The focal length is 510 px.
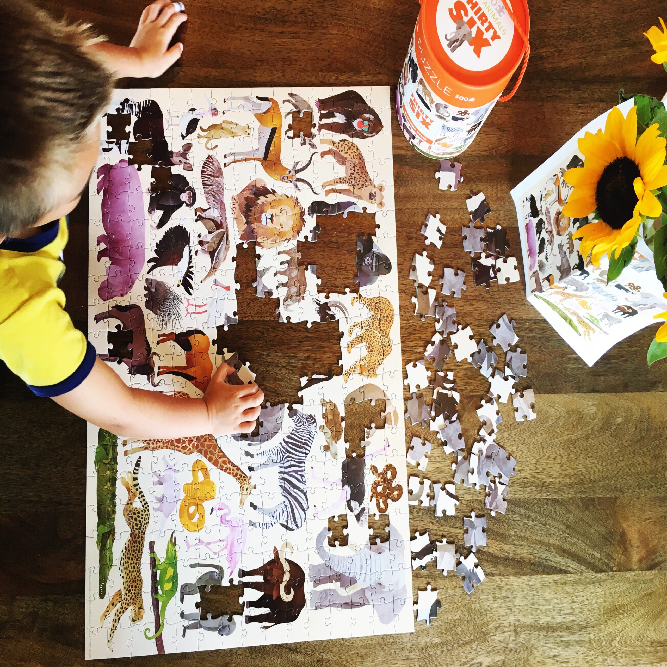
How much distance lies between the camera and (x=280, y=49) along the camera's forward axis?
0.92m

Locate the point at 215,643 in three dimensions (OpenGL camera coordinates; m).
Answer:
(-0.19, -0.51, -0.83)

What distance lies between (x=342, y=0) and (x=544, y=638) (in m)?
1.18

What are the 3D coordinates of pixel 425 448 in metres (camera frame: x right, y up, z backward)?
(0.16, -0.20, -0.88)

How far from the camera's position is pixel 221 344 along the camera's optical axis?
88 cm

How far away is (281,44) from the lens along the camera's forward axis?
3.01 feet

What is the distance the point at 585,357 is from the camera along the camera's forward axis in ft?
2.95

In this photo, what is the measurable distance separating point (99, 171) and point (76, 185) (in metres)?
0.30

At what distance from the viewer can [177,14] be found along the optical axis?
89 cm

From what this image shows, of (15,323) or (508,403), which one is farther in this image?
(508,403)

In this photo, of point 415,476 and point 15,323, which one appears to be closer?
point 15,323

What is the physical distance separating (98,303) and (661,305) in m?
0.87

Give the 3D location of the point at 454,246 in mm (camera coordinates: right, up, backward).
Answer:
(217, 156, -912)

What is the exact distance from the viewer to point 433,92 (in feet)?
2.52

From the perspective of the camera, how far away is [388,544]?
86 cm

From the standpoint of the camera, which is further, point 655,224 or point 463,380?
point 463,380

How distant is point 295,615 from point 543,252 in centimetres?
73

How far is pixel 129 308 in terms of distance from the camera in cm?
87

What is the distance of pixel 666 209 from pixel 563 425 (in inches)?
18.5

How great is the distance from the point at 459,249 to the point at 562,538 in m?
0.54

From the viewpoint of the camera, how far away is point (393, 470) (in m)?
0.87
